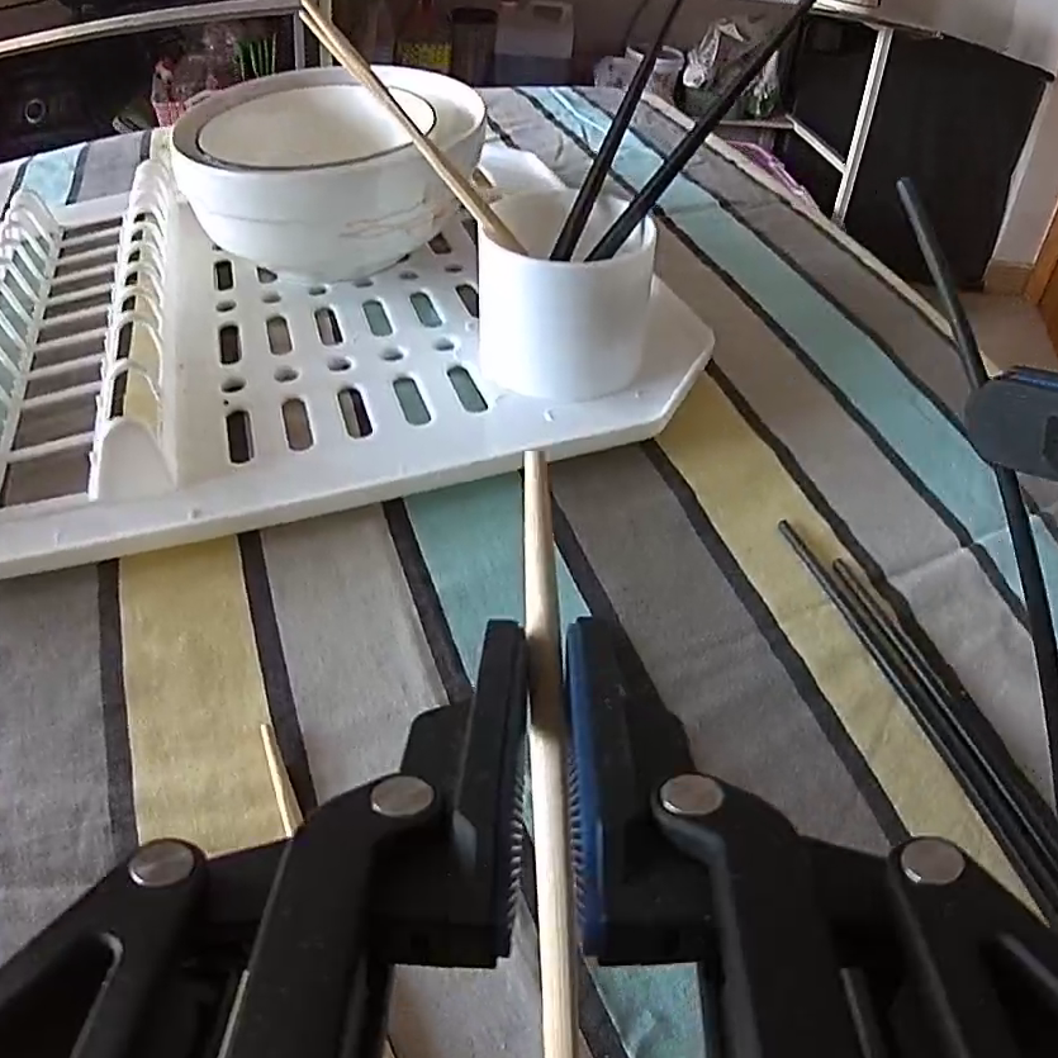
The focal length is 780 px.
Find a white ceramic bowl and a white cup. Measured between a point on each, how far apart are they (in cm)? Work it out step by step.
White ceramic bowl: pixel (309, 184), depth ≈ 29.4 cm
White cup: pixel (563, 327), depth ≈ 28.1 cm
Difference across the image ≈ 11.9 cm
Depth difference = 29.4 - 28.1 = 1.3 cm
Total distance = √(difference across the image² + depth difference²) = √(11.9² + 1.3²) = 12.0 cm
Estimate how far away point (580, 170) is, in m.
0.50
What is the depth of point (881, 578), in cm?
26.3
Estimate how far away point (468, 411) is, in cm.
29.9
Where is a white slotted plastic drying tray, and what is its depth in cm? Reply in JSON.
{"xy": [84, 384], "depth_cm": 29.6}
